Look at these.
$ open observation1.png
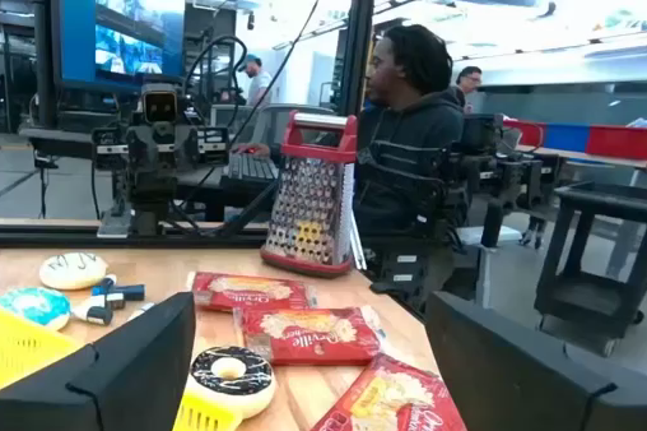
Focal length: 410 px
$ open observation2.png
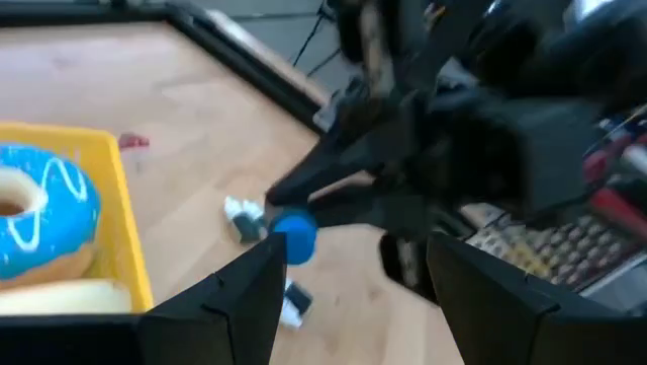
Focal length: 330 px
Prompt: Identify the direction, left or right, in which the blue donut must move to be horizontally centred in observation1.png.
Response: right

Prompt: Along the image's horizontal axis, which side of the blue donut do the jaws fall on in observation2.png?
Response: right

